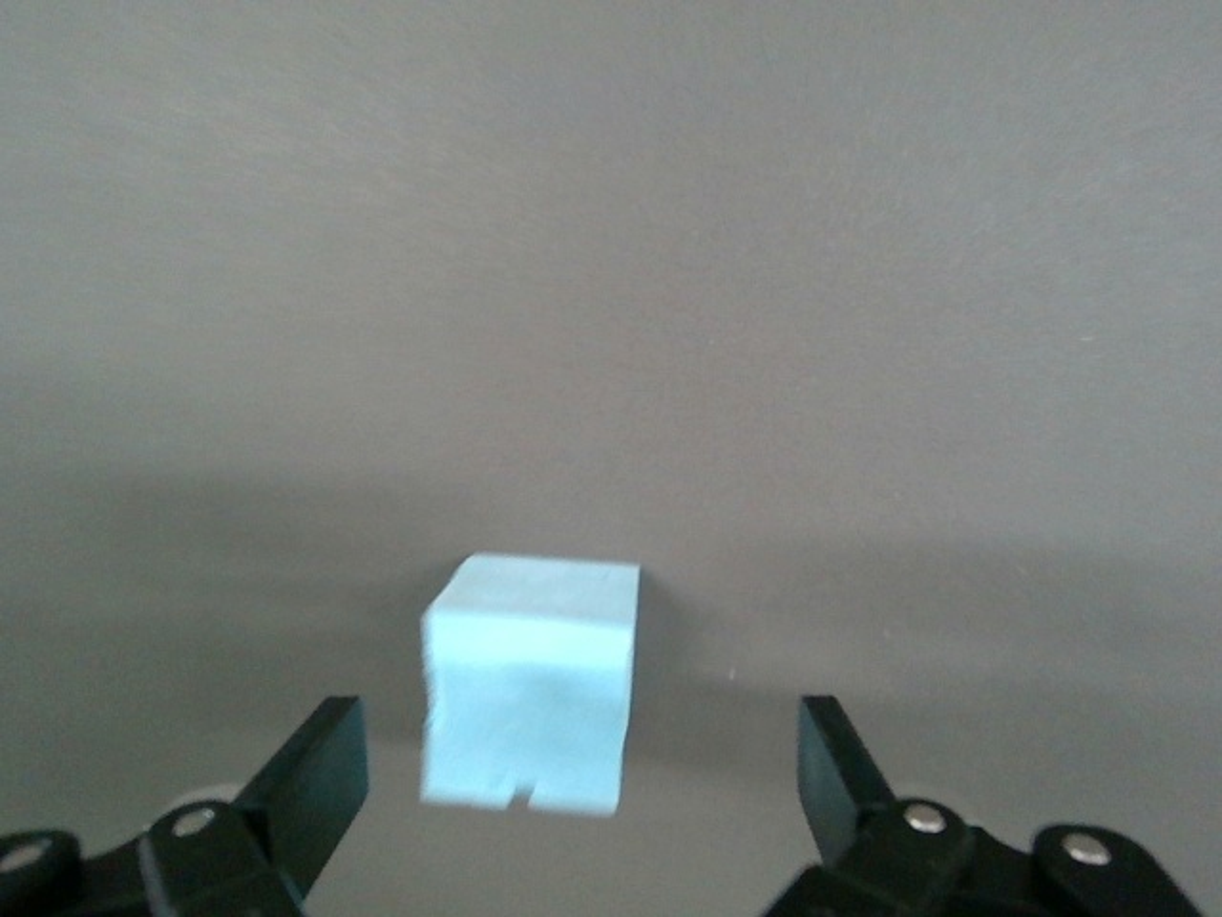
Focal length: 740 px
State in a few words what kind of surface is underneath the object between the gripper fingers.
A plain grey surface
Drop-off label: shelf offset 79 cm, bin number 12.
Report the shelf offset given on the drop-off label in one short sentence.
The shelf offset is 79 cm.
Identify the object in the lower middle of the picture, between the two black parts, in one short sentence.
It is a light blue block with a small notch in its bottom edge.
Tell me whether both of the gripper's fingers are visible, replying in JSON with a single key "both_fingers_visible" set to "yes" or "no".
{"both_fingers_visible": "yes"}
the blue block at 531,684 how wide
Around 62 millimeters.
